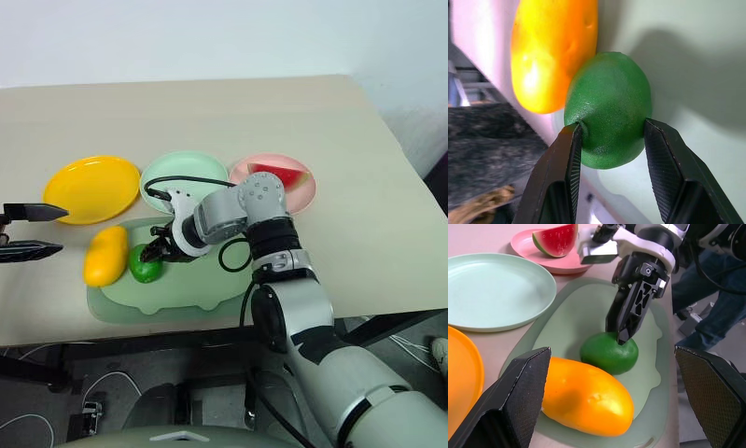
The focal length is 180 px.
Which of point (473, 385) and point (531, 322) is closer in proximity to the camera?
point (473, 385)

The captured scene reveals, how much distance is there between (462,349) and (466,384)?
1.53 inches

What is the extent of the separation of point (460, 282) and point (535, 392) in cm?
27.4

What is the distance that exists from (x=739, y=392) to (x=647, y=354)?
0.572 feet

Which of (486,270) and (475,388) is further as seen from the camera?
(486,270)

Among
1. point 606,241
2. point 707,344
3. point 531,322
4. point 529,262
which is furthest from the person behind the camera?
point 707,344

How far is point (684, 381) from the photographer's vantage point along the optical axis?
96 millimetres

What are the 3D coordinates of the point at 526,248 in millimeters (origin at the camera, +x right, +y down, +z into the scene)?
(-141, -178, 363)

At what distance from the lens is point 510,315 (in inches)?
9.43

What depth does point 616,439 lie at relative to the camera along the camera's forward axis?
0.163m

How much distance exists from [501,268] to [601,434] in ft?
0.974

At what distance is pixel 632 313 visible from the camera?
0.181 metres

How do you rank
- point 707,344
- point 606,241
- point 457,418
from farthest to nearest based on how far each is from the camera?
point 707,344, point 606,241, point 457,418

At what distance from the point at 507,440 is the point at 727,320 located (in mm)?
1049

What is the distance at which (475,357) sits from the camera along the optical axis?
17.5cm

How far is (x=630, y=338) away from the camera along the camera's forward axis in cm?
19.2

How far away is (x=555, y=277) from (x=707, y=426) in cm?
31.1

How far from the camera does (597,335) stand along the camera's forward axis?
196mm

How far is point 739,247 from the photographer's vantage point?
23.8 cm

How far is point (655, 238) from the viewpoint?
0.654 feet

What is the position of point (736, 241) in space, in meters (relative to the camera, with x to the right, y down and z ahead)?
(0.184, -0.126, 0.236)

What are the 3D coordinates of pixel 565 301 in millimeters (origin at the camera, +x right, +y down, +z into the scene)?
(-46, -52, 272)

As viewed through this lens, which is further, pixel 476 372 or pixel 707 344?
pixel 707 344
